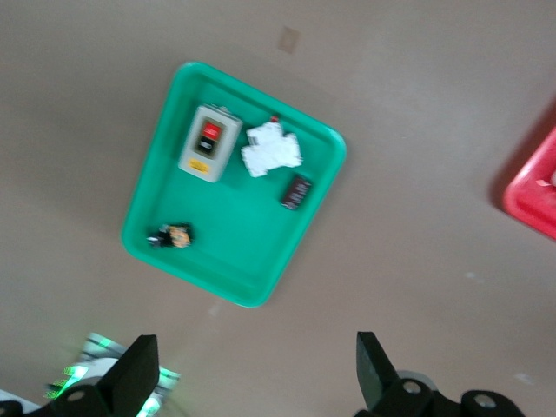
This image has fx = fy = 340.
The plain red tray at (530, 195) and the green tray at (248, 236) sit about 16.9 inches from each other.
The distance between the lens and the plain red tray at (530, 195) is 19.1 inches.
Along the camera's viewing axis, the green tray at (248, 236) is 22.1 inches out.
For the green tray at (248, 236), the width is 10.3 inches.
